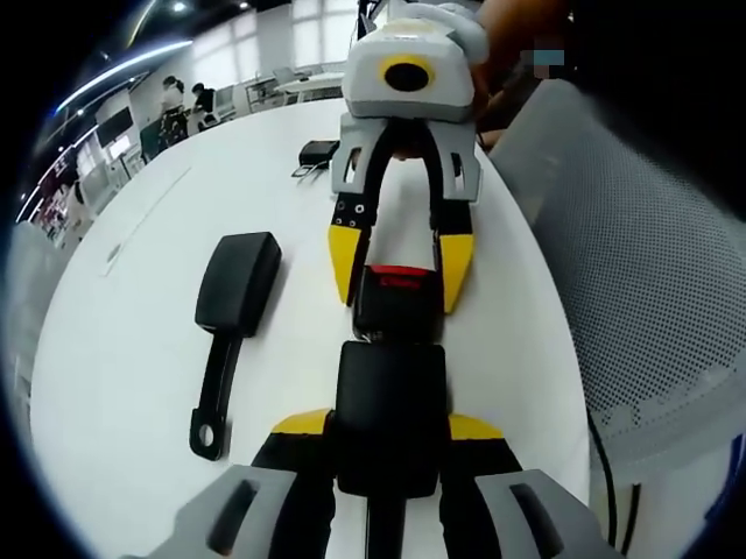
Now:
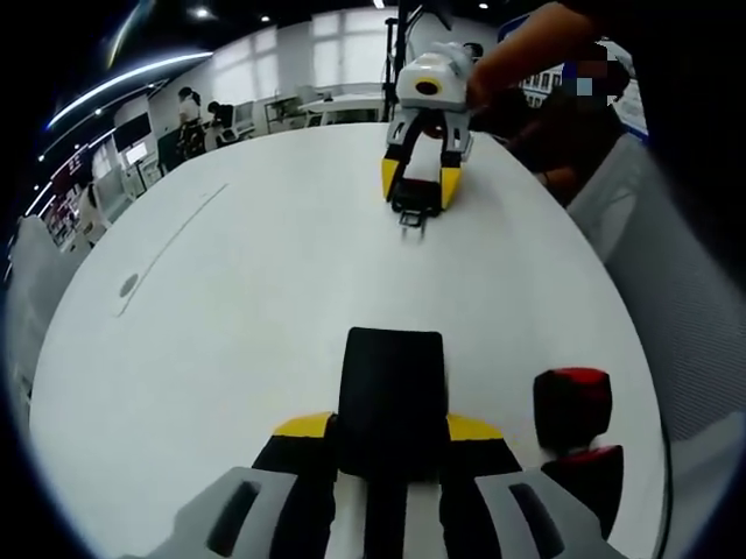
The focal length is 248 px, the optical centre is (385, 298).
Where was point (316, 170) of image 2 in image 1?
[263, 141]
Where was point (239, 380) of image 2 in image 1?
[175, 277]
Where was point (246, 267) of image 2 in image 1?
[196, 212]
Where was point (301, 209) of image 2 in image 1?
[241, 169]
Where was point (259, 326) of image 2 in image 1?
[194, 244]
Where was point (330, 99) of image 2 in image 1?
[306, 79]
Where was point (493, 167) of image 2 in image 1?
hidden
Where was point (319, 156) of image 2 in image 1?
[270, 130]
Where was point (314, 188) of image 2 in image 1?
[256, 154]
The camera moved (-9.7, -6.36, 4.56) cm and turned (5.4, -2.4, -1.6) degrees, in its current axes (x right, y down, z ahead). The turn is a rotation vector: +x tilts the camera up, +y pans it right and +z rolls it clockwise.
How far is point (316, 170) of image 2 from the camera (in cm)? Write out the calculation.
In image 1: (263, 141)
Lens distortion: too large to triangulate
Depth ≈ 34.5 cm
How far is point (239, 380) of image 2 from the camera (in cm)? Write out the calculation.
In image 1: (175, 277)
Lens distortion: too large to triangulate
Depth ≈ 13.8 cm
